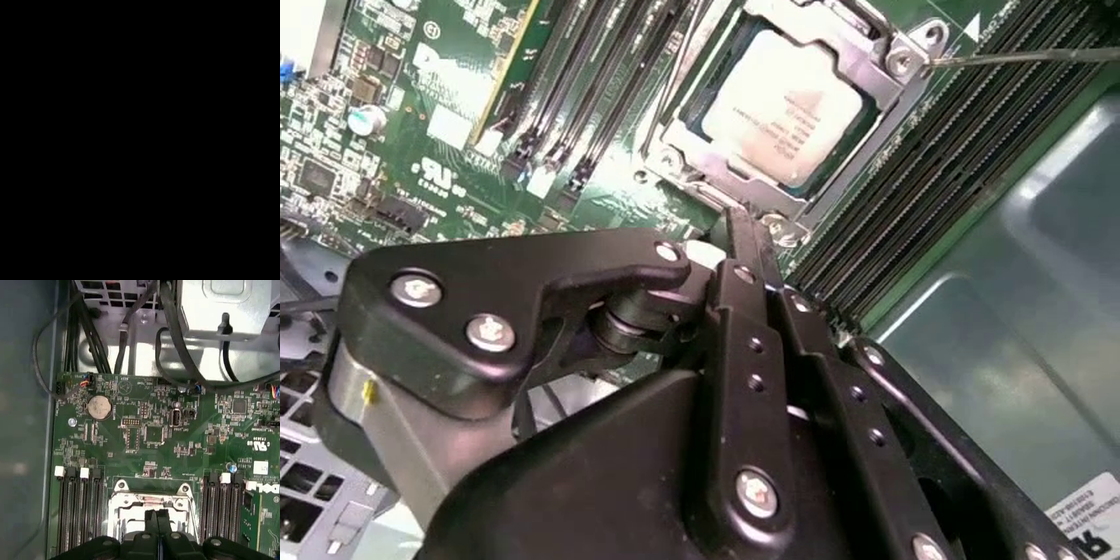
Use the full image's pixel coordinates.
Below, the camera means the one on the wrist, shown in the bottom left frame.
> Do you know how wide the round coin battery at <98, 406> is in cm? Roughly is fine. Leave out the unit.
2
